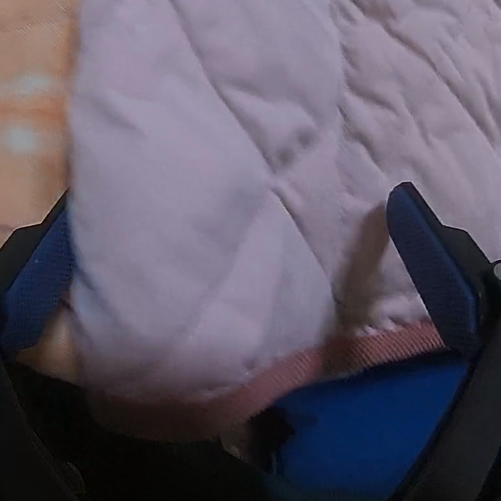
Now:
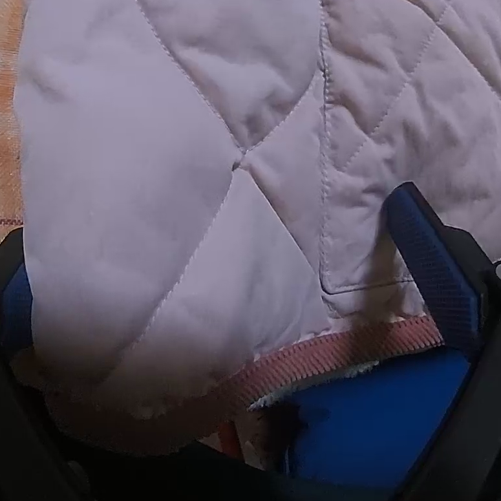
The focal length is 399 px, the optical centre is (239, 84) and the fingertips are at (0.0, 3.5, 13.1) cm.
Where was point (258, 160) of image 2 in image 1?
[287, 186]
